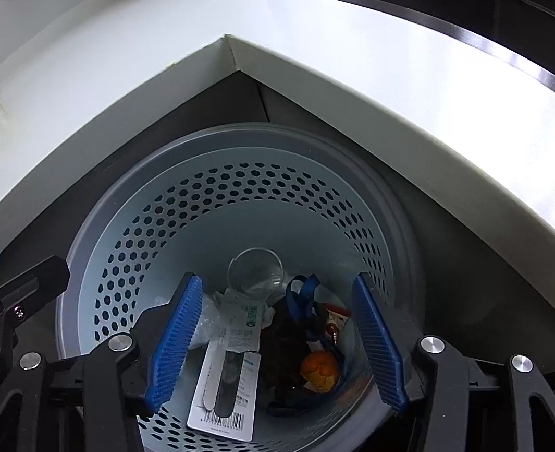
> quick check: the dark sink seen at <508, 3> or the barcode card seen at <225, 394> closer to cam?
barcode card
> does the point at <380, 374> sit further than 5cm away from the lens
Yes
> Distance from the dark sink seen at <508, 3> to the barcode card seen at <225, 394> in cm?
65.6
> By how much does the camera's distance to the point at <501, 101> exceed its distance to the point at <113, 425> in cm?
7.4
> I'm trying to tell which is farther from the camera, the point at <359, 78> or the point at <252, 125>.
point at <252, 125>
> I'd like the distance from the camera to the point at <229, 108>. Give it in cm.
27.8
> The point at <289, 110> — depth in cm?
27.4
